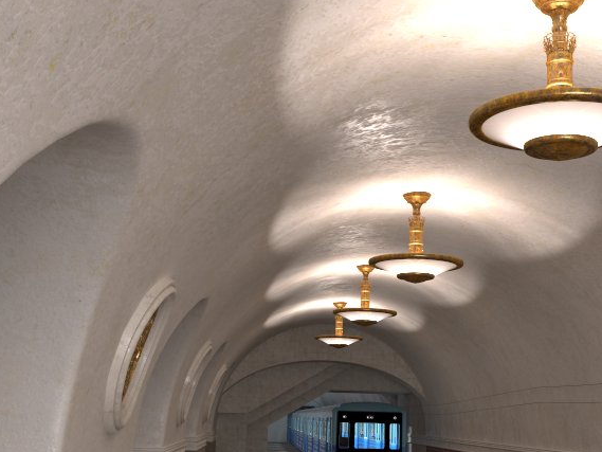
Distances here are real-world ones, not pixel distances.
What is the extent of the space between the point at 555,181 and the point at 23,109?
6.44 m

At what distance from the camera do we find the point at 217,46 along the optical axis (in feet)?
14.0

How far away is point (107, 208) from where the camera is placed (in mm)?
4922

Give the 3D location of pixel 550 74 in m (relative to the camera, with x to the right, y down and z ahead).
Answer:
(1.38, -0.84, 5.18)

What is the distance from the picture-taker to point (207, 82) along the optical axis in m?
4.58

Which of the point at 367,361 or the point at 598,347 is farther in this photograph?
the point at 367,361

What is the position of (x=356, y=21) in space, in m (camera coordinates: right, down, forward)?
(0.30, -1.09, 5.11)

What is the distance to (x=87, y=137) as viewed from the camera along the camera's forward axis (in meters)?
4.35

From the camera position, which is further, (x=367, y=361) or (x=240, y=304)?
(x=367, y=361)

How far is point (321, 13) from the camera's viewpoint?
15.6 ft

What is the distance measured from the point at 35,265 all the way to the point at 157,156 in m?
0.99

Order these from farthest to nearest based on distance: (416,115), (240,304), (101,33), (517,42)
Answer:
(240,304) > (416,115) > (517,42) > (101,33)

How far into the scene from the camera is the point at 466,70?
6437 millimetres

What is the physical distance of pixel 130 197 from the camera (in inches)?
193

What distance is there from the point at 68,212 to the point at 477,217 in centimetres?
649

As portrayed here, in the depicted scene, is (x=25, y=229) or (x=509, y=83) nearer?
(x=25, y=229)

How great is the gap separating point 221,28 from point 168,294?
319cm

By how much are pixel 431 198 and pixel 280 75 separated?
16.9ft

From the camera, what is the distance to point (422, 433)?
25132mm

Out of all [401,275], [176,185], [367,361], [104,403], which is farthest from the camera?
[367,361]

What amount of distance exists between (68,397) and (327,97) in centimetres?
249

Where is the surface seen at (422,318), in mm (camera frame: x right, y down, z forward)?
(2379, 1798, 18179)

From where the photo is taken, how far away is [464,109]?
7266mm
